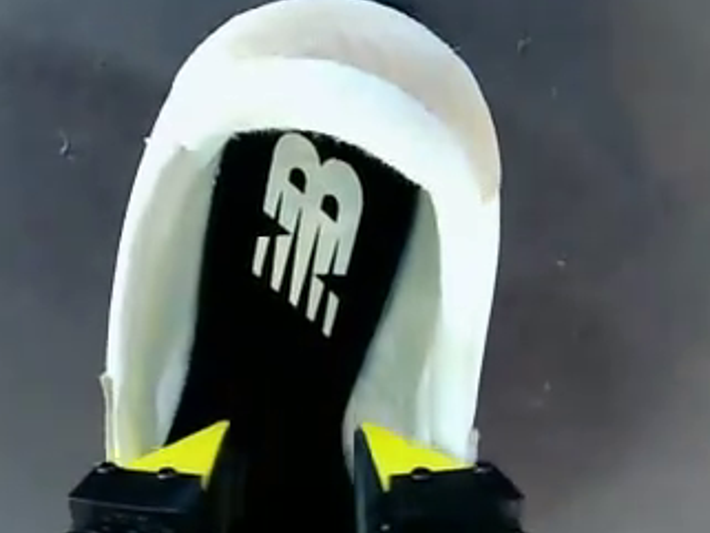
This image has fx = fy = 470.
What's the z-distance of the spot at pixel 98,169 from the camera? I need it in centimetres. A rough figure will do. 16 centimetres
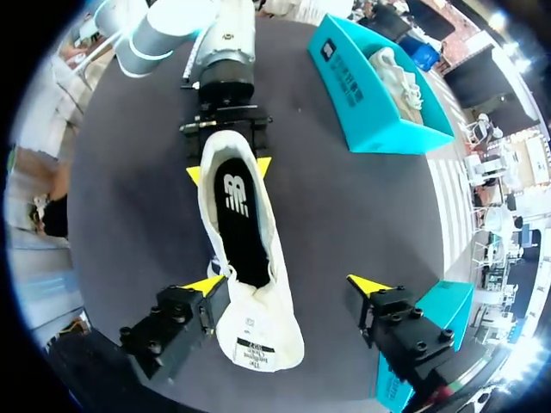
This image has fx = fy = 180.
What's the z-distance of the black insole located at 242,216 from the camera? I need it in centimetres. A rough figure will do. 23 centimetres
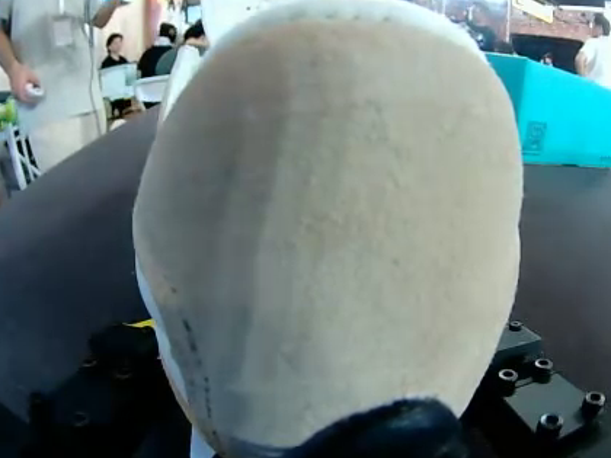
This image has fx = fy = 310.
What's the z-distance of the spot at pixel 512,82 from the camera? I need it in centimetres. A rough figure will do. 29 centimetres
